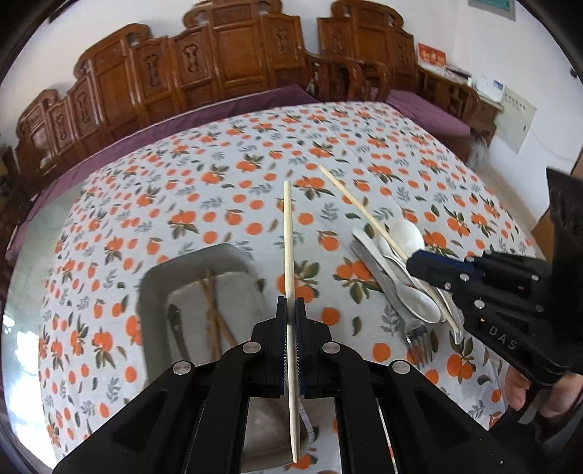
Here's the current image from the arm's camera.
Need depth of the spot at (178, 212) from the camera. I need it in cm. Approx. 32.4cm
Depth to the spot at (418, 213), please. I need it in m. Approx. 0.306m
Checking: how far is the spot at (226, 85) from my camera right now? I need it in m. Approx. 0.911m
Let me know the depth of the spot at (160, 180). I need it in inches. Approx. 15.0in
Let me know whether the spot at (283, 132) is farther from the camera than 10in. Yes
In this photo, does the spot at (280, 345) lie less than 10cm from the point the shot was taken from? Yes
